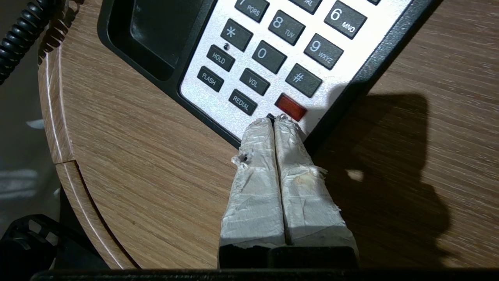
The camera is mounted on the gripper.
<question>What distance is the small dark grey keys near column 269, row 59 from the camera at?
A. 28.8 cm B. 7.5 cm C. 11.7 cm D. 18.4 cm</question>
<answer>C</answer>
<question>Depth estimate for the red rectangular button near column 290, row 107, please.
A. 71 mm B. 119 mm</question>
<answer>B</answer>
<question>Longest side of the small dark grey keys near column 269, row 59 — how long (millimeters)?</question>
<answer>15 mm</answer>
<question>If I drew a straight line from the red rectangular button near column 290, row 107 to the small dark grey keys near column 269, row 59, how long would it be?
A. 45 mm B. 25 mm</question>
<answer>B</answer>
